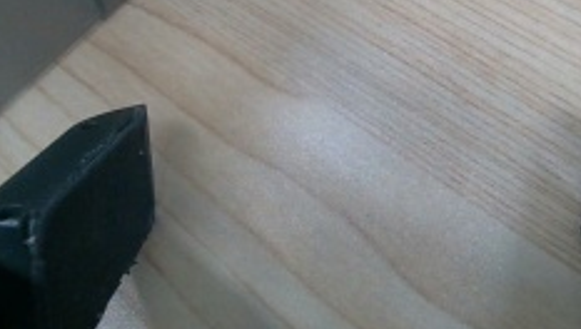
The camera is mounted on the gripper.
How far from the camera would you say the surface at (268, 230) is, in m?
0.128 metres or so.
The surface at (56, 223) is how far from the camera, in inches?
Looks like 2.8 inches.
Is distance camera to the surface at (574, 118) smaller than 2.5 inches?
No
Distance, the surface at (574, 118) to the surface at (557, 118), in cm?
Straight line: 0.4 centimetres.
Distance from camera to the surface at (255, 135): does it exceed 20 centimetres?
No
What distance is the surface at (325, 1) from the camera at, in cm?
The depth is 15.3 centimetres.
